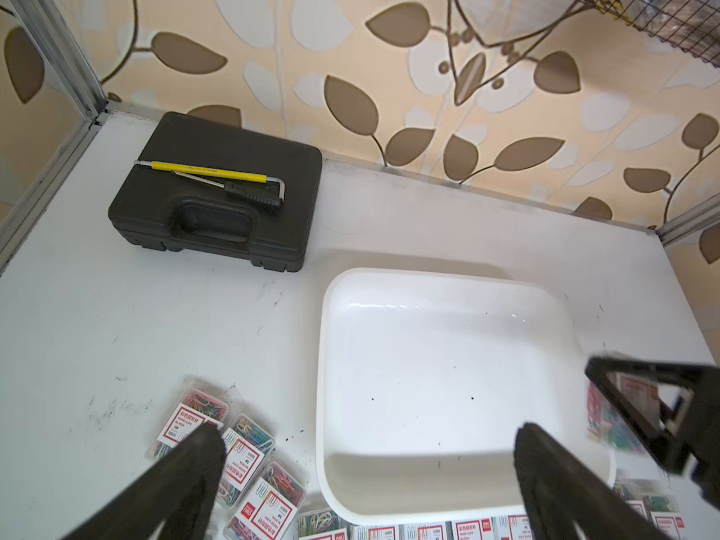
closer to viewer the point at (694, 440) vs the point at (472, 406) - the point at (694, 440)
3D dist the point at (472, 406) to the point at (523, 522) - 122 mm
the point at (416, 168) z distance from camera - 598 mm
the point at (691, 327) depth estimate - 546 mm
